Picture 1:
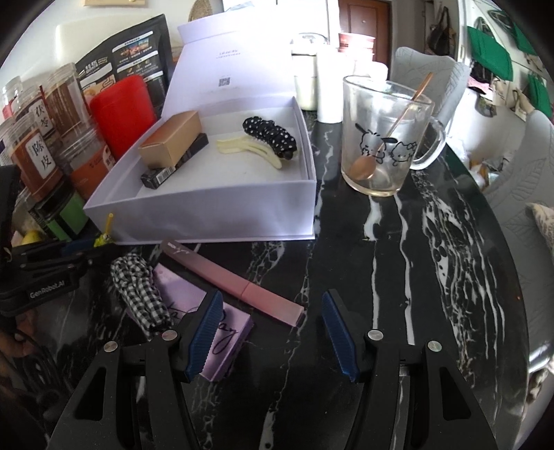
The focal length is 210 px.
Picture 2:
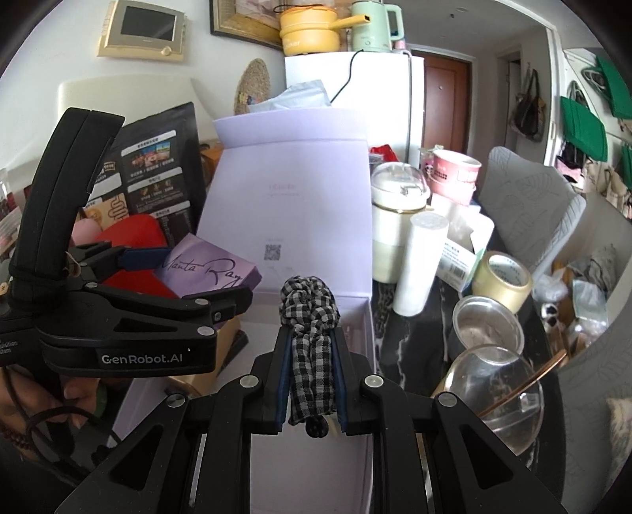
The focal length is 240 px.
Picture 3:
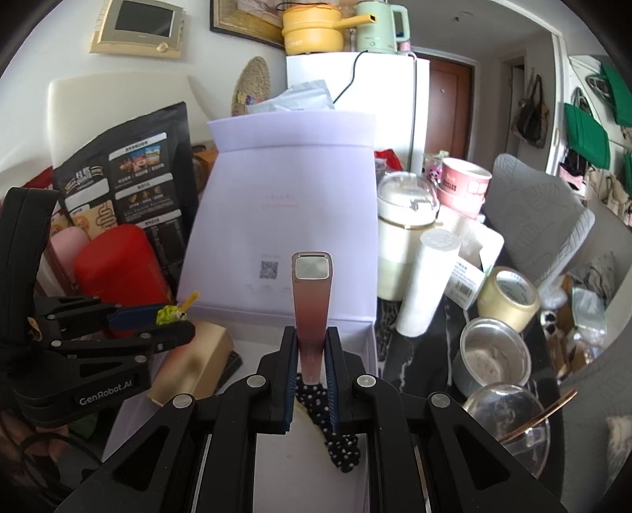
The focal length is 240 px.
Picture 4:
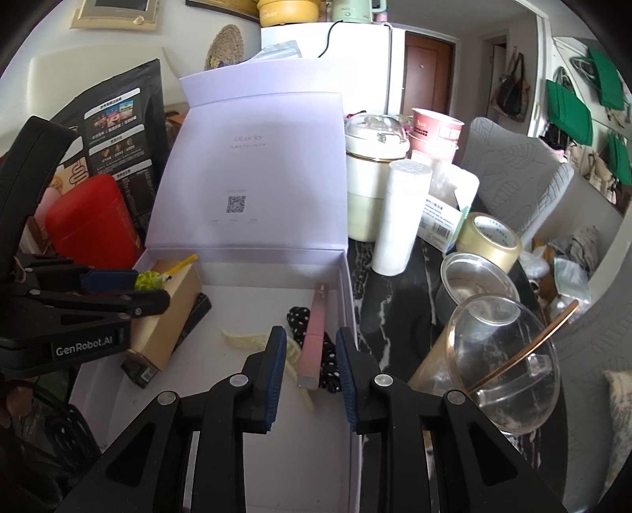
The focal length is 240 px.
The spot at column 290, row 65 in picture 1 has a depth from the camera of 26.6 centimetres.
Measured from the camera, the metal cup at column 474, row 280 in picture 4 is 23.9 centimetres away.
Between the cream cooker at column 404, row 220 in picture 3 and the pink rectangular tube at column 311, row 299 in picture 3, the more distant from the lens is the cream cooker.
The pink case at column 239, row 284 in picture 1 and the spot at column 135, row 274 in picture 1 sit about 7.6 centimetres from each other.
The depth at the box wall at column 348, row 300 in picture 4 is 19.3 centimetres.
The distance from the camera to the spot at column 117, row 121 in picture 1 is 22.0 centimetres.
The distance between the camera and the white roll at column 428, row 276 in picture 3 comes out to 22.6 centimetres.
